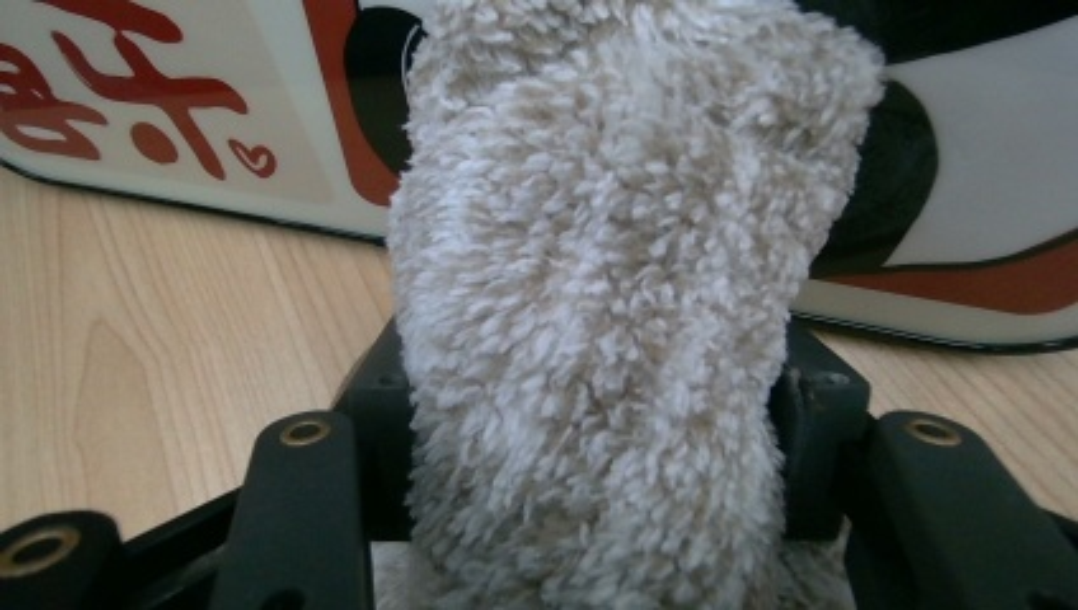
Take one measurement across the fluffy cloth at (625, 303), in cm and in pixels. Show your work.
Physical size ≈ 5.3 cm
Endpoints: (397, 303), (789, 303)
Apparent size = 789 − 397 = 392 px
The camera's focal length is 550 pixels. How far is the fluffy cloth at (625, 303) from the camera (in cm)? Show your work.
Depth = focal length × physical size ÷ apparent size = 550 × 5.3 ÷ 392 = 7.4 cm
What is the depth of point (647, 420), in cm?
6.8
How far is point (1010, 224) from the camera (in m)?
0.09
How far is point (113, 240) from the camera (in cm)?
16.8
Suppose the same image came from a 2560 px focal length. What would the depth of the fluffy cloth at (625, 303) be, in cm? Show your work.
Depth = focal length × physical size ÷ apparent size = 2560 × 5.3 ÷ 392 = 34.6 cm
